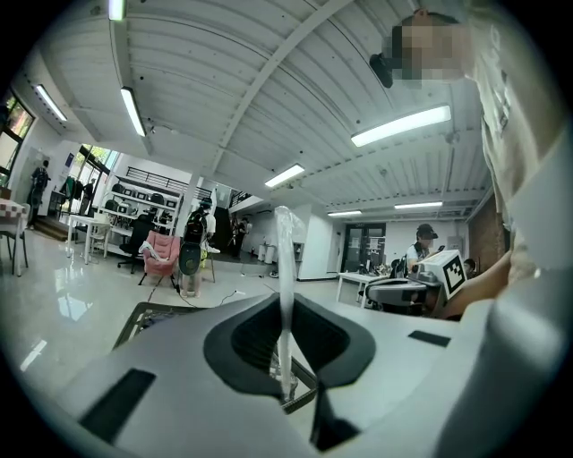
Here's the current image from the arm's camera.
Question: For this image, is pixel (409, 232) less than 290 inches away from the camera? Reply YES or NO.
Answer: YES

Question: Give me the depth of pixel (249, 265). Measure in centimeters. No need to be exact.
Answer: ~426 centimeters

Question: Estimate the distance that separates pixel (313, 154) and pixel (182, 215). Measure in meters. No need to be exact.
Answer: ~3.59 meters

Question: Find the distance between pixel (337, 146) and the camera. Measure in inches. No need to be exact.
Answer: ~80 inches

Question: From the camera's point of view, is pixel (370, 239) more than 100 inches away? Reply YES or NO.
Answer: YES

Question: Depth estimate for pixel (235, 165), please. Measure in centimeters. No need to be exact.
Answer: ~321 centimeters

